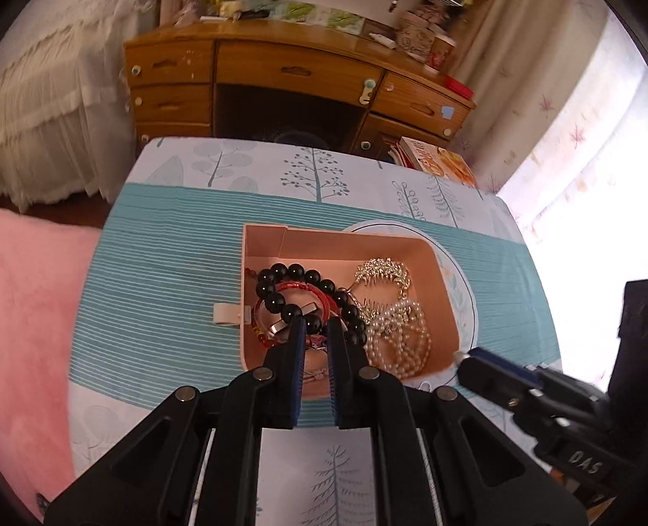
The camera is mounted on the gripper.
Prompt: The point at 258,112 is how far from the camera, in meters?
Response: The point at 258,112 lies at roughly 0.851 meters from the camera.

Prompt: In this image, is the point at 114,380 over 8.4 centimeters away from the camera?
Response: Yes.

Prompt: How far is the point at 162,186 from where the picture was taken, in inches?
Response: The z-distance from the camera to the point at 162,186 is 10.8 inches.

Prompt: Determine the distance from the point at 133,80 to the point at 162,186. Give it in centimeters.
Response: Going straight from the point at 133,80 to the point at 162,186 covers 81.7 centimeters.

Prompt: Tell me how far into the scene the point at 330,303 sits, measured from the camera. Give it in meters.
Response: From the viewpoint of this photo, the point at 330,303 is 0.229 meters away.

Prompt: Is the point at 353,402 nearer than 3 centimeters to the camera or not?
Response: No.

